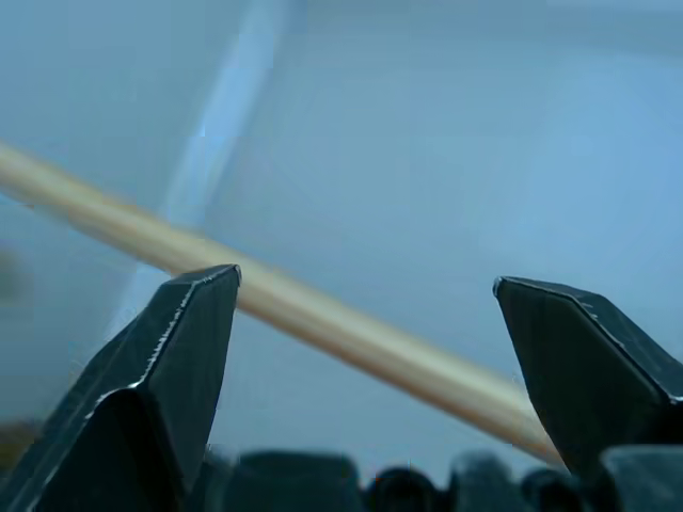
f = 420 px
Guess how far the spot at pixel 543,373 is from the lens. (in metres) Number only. 0.084
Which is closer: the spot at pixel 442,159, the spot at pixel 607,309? spot at pixel 607,309
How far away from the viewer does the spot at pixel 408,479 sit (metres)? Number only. 0.062
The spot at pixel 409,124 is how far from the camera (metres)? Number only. 0.850
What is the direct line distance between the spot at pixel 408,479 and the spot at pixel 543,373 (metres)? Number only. 0.039
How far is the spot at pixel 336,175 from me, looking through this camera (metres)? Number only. 0.870
